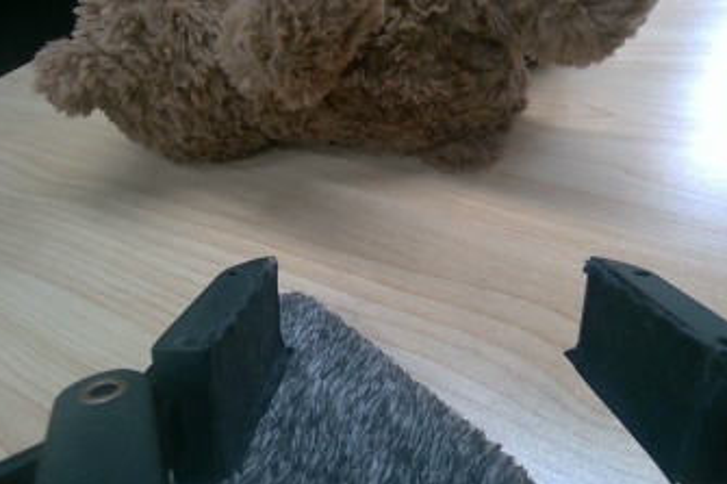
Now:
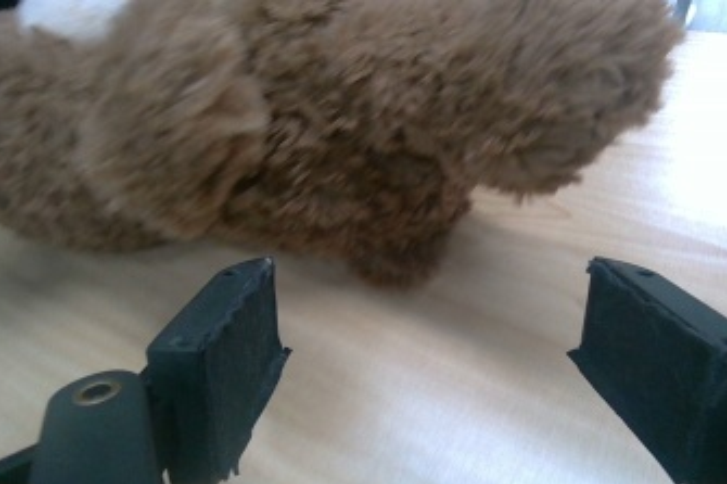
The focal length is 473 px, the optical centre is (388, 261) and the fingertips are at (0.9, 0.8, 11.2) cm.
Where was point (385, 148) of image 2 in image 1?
[469, 29]
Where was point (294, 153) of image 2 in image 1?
[396, 33]
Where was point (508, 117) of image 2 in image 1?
out of view
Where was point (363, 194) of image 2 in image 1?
[448, 74]
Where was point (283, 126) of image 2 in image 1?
[389, 12]
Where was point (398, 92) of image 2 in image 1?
out of view
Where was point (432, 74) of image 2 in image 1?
out of view
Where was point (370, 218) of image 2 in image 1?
[452, 97]
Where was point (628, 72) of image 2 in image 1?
out of view
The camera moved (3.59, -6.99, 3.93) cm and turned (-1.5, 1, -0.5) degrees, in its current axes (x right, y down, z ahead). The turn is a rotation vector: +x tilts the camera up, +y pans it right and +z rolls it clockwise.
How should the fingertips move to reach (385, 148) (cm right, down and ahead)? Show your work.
Match in image 1: (469, 29)
Lens distortion: small
With the camera's turn undone = (469, 29) rotated by (1.5, -1, 0.5) degrees = (464, 15)
Disparity in y = 15 - 148 = -133 px
Pixels from centre = 15 - 261 = -246 px
Depth = (focal length * move down - pixels from centre * move ahead) / disparity = (473 * (-6.99) - (-246) * 3.93) / (-133) = (-3306.27 - (-966.78)) / (-133) = -2339.49 / (-133) = 17.6 cm
Right of the camera = (x - centre x) * depth / focal length = (385 - 388) * 17.6 / 473 = -0.1 cm
Down from the camera = (y - centre y) * depth / focal length = (148 - 261) * 17.6 / 473 = -4.2 cm
Offset = (right, down, depth) - fingertips = (-0.1, -4.2, 17.6) - (0.9, 0.8, 11.2) = (-1.0, -5.0, 6.4) cm
Is that point where the fingertips would close? no
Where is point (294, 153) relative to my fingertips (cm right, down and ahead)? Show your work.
Match in image 1: (396, 33)
Lens distortion: small
With the camera's turn undone = (396, 33) rotated by (1.5, -1, 0.5) degrees = (390, 18)
Disparity in y = 18 - 153 = -135 px
Pixels from centre = 18 - 261 = -243 px
Depth = (focal length * move down - pixels from centre * move ahead) / disparity = (473 * (-6.99) - (-243) * 3.93) / (-135) = (-3306.27 - (-954.99)) / (-135) = -2351.28 / (-135) = 17.4 cm
Right of the camera = (x - centre x) * depth / focal length = (294 - 388) * 17.4 / 473 = -3.5 cm
Down from the camera = (y - centre y) * depth / focal length = (153 - 261) * 17.4 / 473 = -4.0 cm
Offset = (right, down, depth) - fingertips = (-3.5, -4.0, 17.4) - (0.9, 0.8, 11.2) = (-4.4, -4.8, 6.2) cm
Is that point where the fingertips would close? no
